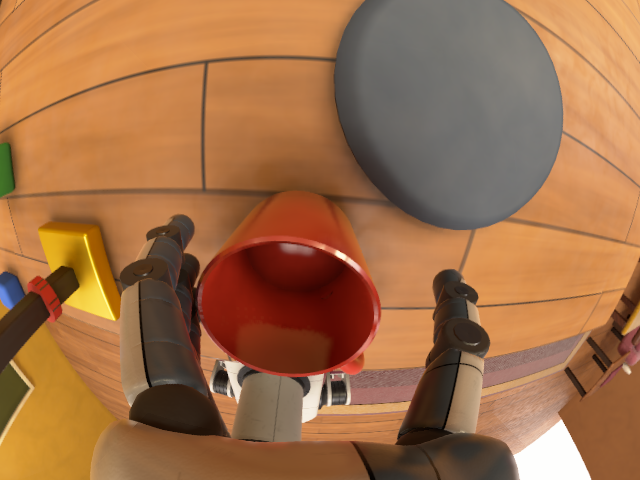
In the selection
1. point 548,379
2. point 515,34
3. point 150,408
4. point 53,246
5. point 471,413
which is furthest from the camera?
point 548,379

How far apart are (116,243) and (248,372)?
1.641ft

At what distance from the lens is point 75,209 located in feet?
0.536

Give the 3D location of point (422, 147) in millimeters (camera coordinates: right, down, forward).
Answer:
(59, -53, 133)

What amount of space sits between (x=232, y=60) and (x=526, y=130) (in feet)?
0.658

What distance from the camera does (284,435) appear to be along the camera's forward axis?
410 mm

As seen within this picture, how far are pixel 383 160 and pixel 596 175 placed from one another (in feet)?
0.854

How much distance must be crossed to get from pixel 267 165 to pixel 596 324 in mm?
605

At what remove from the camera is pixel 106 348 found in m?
1.434

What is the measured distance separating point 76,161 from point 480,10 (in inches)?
13.03

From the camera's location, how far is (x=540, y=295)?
210 millimetres

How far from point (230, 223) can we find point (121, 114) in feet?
0.411

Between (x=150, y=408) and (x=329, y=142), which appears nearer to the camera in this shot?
(x=150, y=408)

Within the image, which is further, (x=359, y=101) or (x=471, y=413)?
(x=359, y=101)

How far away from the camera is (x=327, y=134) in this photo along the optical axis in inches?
5.85

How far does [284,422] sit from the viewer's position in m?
0.438

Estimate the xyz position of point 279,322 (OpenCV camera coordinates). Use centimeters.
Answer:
(-2.6, 5.3, 15.8)

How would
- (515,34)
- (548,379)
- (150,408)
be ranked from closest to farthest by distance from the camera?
1. (150,408)
2. (515,34)
3. (548,379)

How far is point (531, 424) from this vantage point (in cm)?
264.4

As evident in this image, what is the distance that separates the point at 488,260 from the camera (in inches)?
7.41

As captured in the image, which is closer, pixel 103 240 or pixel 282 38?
pixel 282 38

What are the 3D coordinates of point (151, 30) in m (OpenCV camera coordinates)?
(-0.120, -0.149, 0.109)

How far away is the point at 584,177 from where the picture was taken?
0.152 metres
